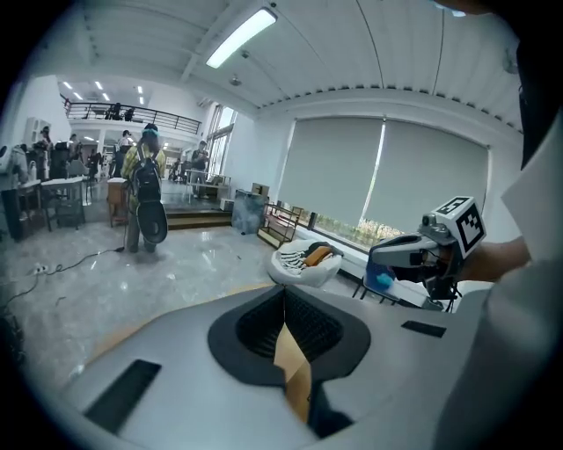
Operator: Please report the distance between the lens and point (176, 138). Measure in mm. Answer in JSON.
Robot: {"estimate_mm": 4527}
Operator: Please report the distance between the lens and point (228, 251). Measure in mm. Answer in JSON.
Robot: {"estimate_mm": 1869}
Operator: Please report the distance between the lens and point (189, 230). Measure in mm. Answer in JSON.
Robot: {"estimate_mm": 2132}
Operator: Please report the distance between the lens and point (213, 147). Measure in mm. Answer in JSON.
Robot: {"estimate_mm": 5048}
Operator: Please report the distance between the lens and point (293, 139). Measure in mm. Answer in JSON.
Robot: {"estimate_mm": 2580}
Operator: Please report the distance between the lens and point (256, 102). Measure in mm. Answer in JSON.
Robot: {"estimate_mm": 2533}
